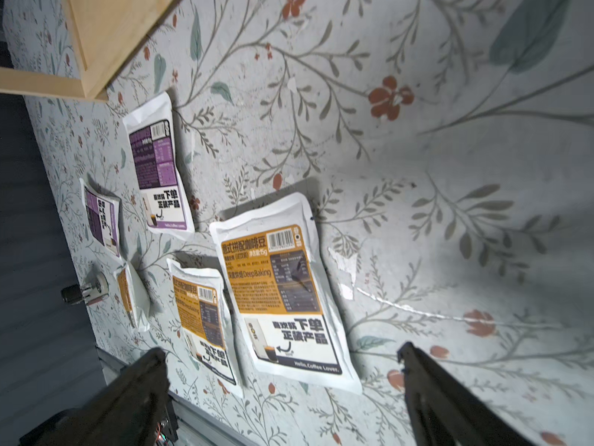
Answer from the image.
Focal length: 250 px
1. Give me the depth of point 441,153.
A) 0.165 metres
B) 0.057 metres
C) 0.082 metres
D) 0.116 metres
D
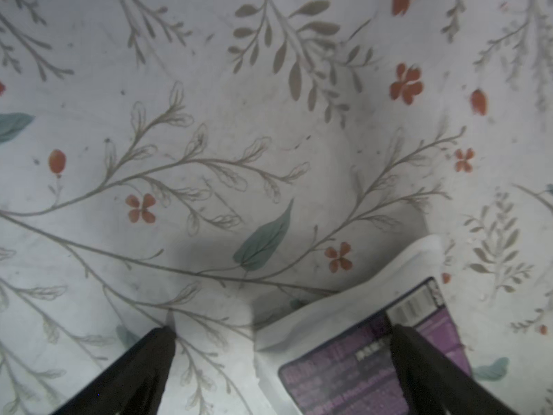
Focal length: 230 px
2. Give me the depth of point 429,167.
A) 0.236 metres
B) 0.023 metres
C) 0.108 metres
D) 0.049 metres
C
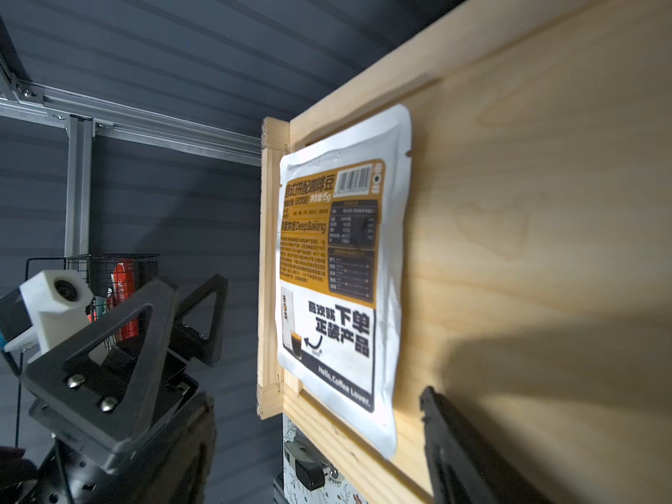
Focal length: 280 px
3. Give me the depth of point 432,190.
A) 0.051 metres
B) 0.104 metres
B
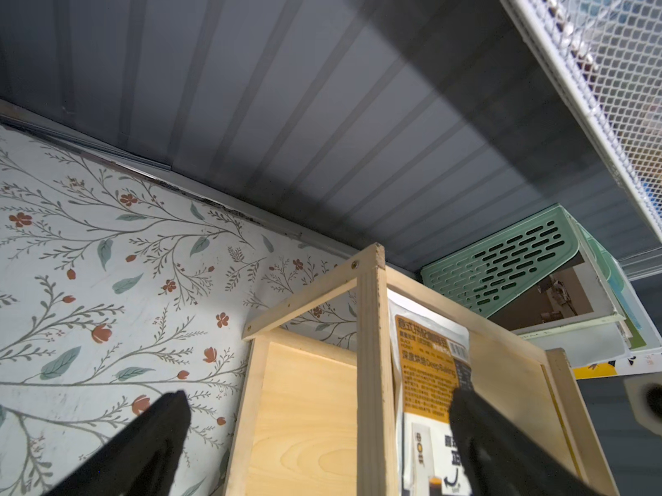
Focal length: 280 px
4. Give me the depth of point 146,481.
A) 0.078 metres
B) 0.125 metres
A
